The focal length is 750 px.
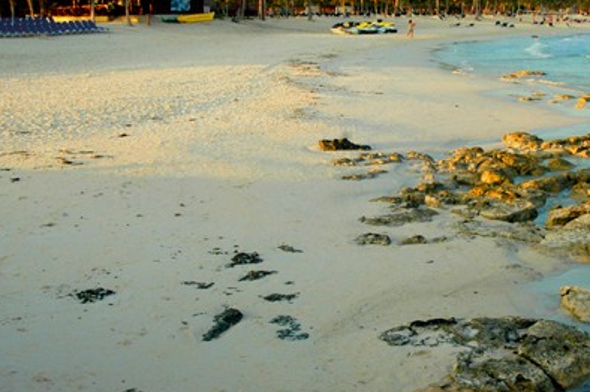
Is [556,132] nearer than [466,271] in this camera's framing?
No

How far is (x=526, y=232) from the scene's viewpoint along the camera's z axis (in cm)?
1166

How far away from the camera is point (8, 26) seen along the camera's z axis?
4931 cm

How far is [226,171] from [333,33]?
6036cm

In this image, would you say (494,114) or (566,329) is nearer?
(566,329)

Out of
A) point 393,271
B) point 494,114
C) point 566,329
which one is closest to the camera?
point 566,329

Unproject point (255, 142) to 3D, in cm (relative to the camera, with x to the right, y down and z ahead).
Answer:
(-89, -124, 1790)

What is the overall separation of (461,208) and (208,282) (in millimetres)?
5174

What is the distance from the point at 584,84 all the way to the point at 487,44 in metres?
36.5

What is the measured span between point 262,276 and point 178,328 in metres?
1.72

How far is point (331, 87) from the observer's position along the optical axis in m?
30.0

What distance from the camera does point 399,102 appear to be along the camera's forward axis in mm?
26041

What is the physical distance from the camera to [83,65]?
119ft

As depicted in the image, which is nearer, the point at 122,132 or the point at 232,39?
the point at 122,132

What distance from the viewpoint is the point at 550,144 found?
749 inches

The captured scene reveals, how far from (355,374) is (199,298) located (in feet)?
8.18

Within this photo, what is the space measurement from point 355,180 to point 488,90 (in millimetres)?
18146

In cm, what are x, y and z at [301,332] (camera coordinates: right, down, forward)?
(9, 150, 830)

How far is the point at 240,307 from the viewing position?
893 centimetres

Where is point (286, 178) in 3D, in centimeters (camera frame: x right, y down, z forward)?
(-13, -33, 1478)

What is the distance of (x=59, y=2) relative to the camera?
68578 mm

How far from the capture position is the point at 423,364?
751 centimetres

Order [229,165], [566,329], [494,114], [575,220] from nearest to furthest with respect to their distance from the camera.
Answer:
[566,329] < [575,220] < [229,165] < [494,114]
